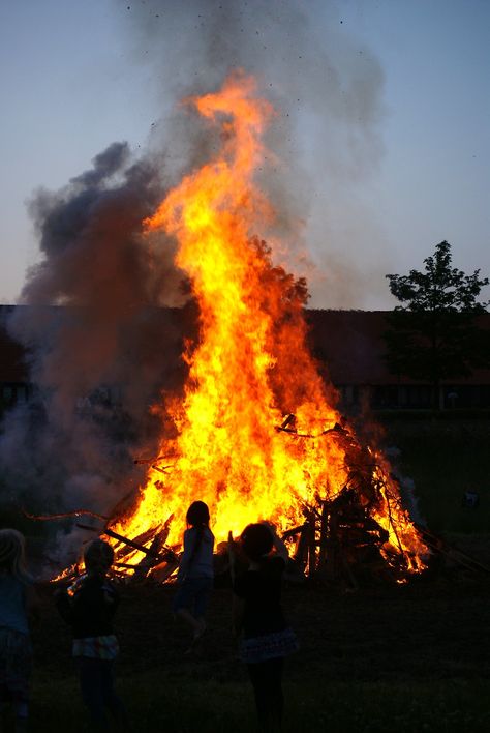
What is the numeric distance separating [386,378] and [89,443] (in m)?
37.6

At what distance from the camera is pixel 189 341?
16484mm

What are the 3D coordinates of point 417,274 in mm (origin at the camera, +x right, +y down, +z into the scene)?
(8101, -4306, 45844)

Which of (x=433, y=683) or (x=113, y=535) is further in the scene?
(x=113, y=535)

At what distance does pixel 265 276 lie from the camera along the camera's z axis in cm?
1603

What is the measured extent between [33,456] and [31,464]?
0.46 metres

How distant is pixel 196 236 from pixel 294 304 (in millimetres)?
2024

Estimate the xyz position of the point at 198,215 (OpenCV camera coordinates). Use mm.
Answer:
(-755, -2467, 15977)

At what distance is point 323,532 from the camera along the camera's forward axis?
13883 millimetres

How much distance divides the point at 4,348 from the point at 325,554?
4193 cm

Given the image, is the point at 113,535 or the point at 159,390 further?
the point at 159,390

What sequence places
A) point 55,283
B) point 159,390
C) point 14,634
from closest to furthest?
1. point 14,634
2. point 55,283
3. point 159,390

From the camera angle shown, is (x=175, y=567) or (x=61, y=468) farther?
(x=61, y=468)

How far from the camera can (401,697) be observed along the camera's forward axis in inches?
297

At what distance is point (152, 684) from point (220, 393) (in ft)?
24.5

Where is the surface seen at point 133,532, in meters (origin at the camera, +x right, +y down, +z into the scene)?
(-1.72, 2.57, 15.11)

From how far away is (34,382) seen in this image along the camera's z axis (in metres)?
18.3

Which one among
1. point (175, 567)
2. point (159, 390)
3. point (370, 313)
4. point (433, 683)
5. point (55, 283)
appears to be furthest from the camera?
point (370, 313)

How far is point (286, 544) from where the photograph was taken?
14109 millimetres

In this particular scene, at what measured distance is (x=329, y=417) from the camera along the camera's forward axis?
15.8 m

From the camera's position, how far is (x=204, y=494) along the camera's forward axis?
14.9 m

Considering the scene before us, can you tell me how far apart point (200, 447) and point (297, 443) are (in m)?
1.52

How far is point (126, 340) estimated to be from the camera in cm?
1789
